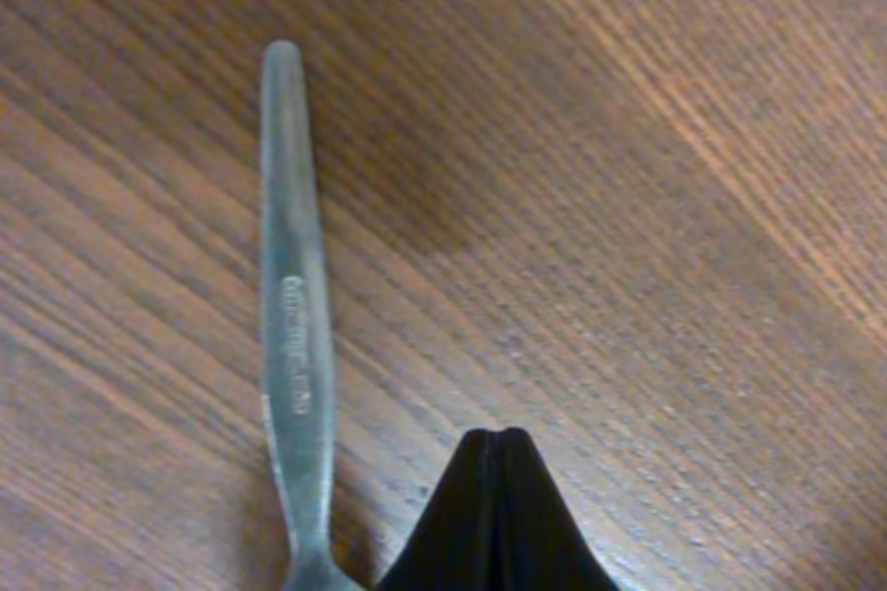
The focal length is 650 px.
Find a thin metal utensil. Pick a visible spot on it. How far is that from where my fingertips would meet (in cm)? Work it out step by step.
Where the fingertips would meet: pixel (496, 462), depth ~ 9.5 cm
Thin metal utensil: pixel (295, 335), depth ~ 11.7 cm
Ahead = object depth - fingertip depth = 11.7 - 9.5 = 2.2 cm
Right of the fingertips ~ -3.7 cm
Down from the fingertips ~ -1.5 cm
Distance = sqrt(ahead**2 + right**2 + down**2) = sqrt(2.2**2 + (-3.7)**2 + (-1.5)**2) = 4.6 cm
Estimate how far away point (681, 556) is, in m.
0.139
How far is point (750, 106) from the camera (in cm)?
12.7
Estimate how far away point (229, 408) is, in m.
0.117
